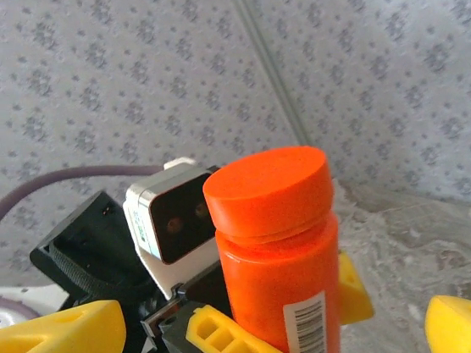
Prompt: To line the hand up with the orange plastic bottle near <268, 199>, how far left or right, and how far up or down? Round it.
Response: 0cm left, then 2cm up.

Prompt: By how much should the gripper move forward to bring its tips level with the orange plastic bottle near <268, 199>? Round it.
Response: 3cm.

